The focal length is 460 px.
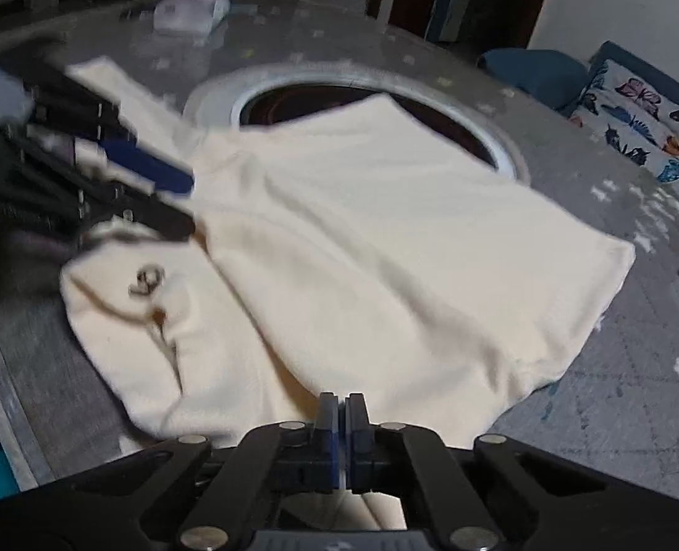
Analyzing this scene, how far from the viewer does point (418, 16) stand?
2523 millimetres

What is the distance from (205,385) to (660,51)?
2262mm

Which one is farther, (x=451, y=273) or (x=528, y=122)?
(x=528, y=122)

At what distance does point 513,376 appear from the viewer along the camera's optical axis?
0.202 m

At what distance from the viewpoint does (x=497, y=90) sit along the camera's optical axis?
1.923 feet

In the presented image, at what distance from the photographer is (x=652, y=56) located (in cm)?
154.3

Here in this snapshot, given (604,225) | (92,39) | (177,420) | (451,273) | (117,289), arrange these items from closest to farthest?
(177,420), (117,289), (451,273), (604,225), (92,39)

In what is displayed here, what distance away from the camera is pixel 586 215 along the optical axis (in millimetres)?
376

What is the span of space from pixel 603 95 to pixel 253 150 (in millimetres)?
1797

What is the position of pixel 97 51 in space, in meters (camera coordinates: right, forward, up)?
(-0.303, 0.472, 0.286)

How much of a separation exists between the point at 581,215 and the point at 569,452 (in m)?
0.250

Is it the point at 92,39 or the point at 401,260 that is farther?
the point at 92,39

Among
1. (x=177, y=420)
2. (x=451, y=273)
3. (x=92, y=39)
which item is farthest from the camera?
(x=92, y=39)

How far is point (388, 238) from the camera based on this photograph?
0.283 metres

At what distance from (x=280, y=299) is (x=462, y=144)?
289mm

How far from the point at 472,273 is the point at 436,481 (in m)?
0.217

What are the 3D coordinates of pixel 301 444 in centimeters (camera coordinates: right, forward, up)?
(-0.9, 10.1, -3.9)

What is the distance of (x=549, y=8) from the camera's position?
1.784 metres

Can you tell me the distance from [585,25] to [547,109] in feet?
5.580

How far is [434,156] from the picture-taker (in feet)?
1.260

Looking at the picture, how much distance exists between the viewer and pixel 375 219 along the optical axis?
11.66 inches

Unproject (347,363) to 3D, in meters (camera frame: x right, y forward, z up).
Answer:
(0.004, 0.205, -0.039)
